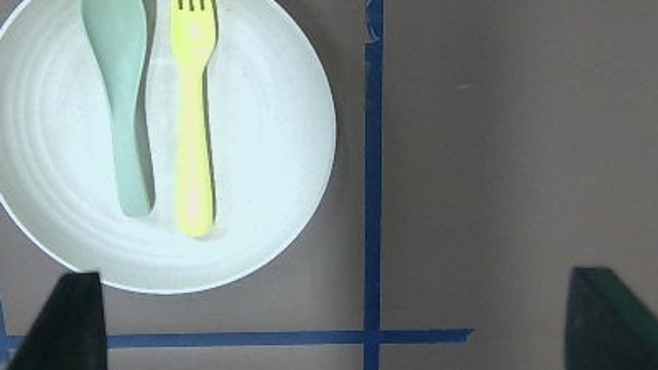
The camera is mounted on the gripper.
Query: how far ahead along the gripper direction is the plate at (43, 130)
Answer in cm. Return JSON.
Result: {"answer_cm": 28.5}
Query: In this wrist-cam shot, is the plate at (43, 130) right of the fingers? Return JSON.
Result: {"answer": false}
